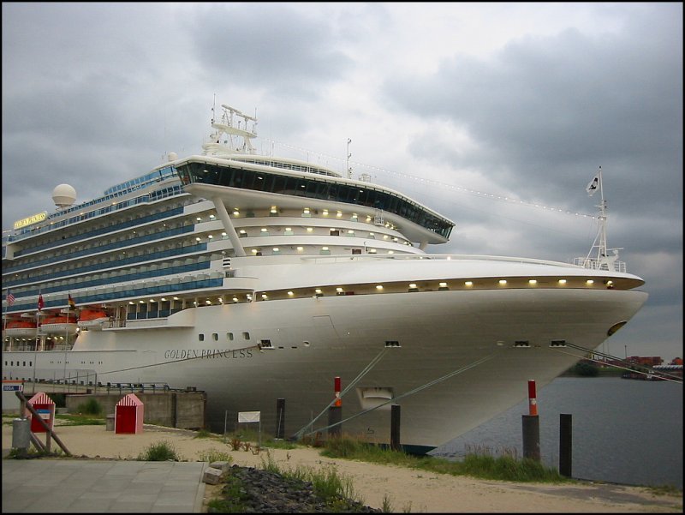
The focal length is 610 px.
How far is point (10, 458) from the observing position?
11438mm

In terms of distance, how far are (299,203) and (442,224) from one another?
9.31m

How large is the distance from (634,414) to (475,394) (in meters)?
39.1

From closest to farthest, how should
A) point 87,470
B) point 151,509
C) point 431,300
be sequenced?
point 151,509, point 87,470, point 431,300

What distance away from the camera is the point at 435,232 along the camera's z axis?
3017 centimetres

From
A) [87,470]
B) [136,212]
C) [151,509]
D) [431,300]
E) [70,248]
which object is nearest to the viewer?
[151,509]

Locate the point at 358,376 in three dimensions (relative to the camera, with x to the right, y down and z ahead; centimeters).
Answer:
(51, 384, 1973)

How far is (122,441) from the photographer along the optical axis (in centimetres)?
1659

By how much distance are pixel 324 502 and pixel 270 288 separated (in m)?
11.9

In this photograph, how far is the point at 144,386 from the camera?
2630 cm

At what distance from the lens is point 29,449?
13.0m

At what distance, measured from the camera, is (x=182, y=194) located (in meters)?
28.4

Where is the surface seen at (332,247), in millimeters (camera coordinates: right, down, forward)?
(-381, -398, 23641)

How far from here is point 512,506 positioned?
9750mm

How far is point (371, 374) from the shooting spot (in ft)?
64.3

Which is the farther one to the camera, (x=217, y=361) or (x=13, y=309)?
(x=13, y=309)

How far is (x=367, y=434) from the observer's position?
20375 millimetres

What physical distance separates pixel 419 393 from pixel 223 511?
1184 centimetres

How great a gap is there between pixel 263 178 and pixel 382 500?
15.5 metres

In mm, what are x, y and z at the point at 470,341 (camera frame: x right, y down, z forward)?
(3761, 2465, 17953)

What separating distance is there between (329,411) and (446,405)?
385 centimetres

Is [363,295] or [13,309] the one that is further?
[13,309]
